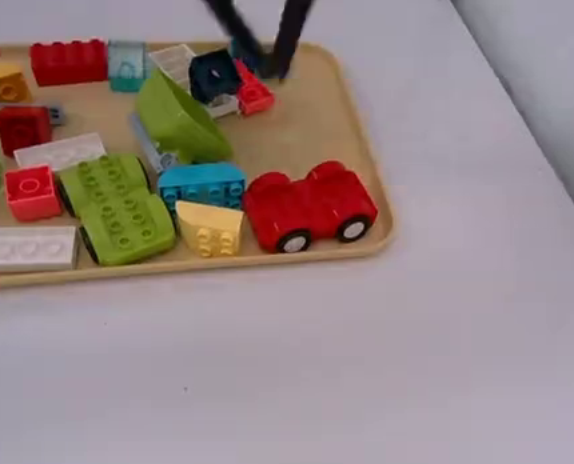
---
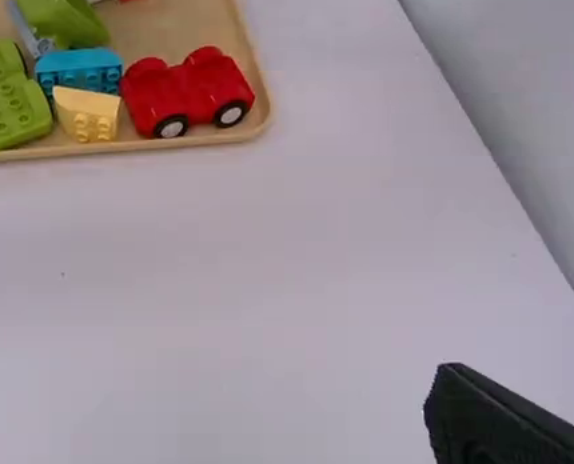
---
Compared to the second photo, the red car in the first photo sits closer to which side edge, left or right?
right
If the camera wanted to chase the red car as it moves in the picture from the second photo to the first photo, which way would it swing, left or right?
right
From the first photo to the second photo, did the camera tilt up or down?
down
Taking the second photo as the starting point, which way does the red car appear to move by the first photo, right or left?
right
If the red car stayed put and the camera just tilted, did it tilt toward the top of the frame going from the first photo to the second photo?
no
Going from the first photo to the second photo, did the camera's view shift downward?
yes
